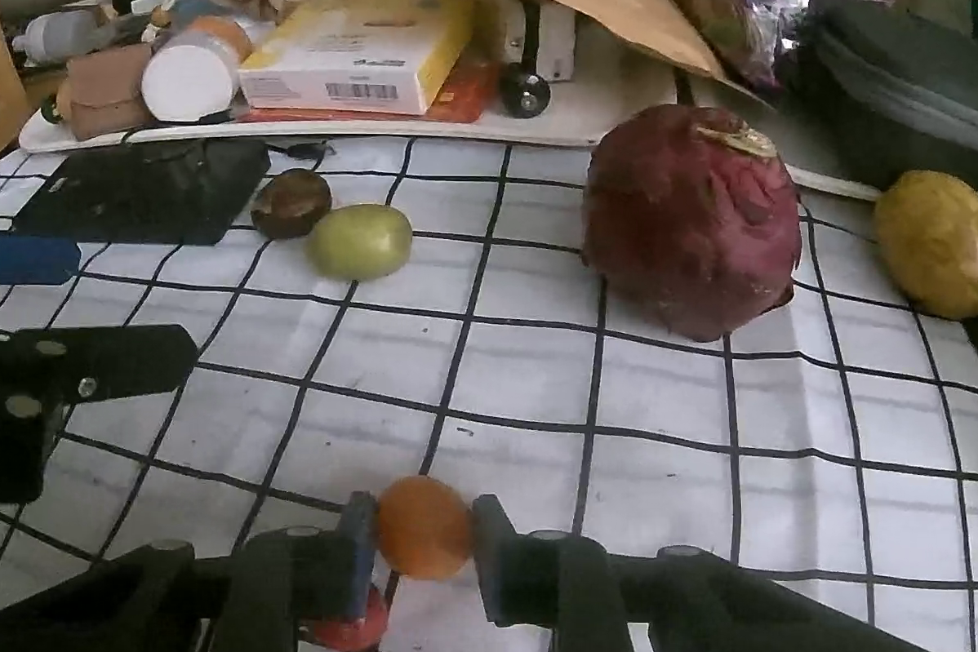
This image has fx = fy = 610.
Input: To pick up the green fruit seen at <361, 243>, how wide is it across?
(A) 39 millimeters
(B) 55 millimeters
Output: A
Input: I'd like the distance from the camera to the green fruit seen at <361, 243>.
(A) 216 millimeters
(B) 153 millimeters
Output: A
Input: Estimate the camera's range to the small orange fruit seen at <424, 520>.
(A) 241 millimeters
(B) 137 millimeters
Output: B
